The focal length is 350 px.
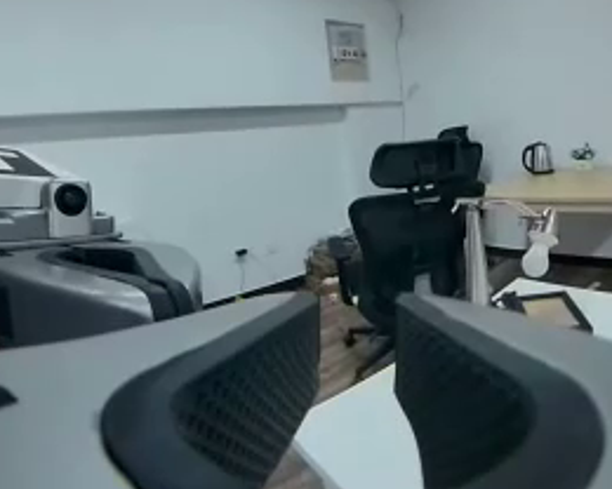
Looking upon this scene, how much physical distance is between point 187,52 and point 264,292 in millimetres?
1886

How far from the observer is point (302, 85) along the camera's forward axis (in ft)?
8.64

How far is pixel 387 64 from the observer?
3.01 meters

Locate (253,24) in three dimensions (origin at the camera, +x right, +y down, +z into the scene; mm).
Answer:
(-439, -1615, 2306)

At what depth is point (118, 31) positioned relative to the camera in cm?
189.2

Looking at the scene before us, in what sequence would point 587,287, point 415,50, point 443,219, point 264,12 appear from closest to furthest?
point 443,219 < point 587,287 < point 264,12 < point 415,50

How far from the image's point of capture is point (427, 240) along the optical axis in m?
1.29

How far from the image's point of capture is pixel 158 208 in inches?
93.09

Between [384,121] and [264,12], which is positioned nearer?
[264,12]

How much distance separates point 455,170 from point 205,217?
1856mm

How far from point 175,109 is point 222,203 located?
29.41 inches

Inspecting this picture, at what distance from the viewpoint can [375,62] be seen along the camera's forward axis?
293.8 cm

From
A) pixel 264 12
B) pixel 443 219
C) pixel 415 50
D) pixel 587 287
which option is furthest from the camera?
pixel 415 50

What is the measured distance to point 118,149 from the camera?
7.055 feet

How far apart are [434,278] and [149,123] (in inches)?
78.09

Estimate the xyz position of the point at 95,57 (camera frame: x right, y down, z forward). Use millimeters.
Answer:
(-1377, -1082, 1877)

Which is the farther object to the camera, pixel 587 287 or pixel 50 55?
pixel 587 287

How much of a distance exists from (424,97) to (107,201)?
2.74 meters

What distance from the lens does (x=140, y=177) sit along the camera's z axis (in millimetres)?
2256

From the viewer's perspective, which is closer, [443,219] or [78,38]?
[443,219]

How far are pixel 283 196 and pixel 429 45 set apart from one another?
1904 mm

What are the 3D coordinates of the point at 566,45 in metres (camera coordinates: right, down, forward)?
(1.800, -1.251, 1.779)

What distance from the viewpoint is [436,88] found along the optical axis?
2818mm
